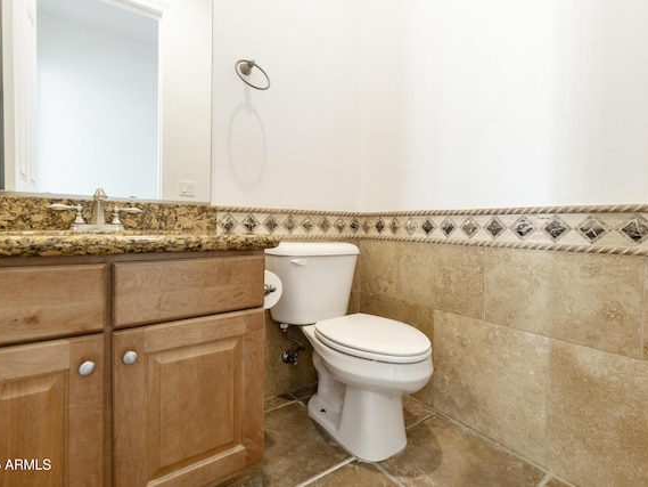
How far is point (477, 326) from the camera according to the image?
130cm

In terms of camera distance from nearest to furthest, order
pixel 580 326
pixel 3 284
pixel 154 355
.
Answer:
1. pixel 3 284
2. pixel 154 355
3. pixel 580 326

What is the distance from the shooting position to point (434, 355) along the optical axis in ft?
4.79

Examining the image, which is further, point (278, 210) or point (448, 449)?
point (278, 210)

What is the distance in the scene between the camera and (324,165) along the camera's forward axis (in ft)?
5.61

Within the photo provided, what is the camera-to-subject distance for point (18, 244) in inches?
25.3

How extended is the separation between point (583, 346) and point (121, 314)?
1.32 m

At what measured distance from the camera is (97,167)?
1248mm

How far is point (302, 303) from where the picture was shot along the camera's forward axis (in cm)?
142

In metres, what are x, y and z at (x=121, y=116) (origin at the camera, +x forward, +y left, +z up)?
(1.30, 0.78, 0.49)

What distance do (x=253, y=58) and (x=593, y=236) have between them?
4.89 feet

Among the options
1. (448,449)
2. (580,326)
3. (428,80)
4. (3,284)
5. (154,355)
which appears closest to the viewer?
(3,284)

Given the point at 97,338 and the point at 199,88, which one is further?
the point at 199,88

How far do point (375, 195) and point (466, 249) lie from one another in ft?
1.97

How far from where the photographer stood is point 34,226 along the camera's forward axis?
43.5 inches

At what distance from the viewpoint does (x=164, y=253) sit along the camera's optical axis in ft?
2.67

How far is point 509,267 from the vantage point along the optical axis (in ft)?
3.93

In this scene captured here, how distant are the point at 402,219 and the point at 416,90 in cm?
61

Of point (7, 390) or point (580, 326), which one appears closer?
point (7, 390)

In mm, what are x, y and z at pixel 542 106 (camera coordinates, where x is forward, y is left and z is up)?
(1109, -755, 472)

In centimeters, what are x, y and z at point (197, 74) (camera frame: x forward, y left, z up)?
(137, 52, 70)

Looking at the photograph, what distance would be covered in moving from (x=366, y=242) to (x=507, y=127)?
0.87m

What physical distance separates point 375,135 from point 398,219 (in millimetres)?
483
